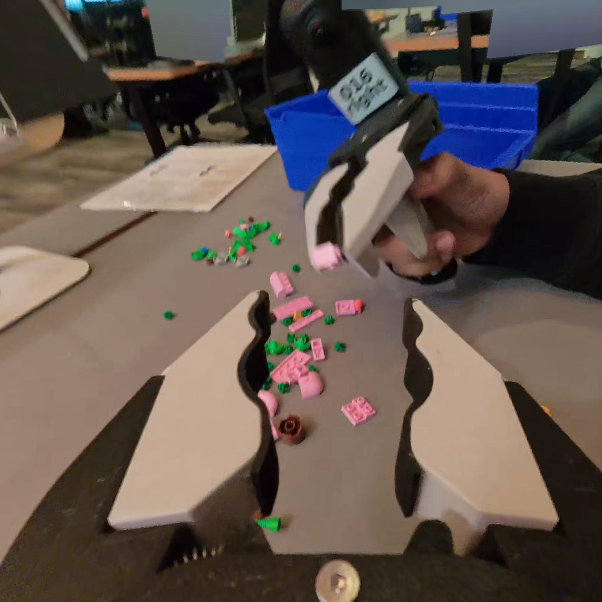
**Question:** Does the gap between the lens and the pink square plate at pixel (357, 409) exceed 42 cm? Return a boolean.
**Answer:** False

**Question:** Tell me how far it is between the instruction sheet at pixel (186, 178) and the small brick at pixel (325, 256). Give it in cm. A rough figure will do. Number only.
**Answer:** 56

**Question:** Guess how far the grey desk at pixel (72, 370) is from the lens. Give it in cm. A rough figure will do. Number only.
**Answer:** 31

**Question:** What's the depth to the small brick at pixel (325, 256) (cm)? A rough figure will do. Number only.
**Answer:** 16

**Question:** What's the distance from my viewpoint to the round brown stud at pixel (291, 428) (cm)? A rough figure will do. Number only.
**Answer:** 22

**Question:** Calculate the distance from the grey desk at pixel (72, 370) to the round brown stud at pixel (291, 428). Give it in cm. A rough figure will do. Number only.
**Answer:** 20

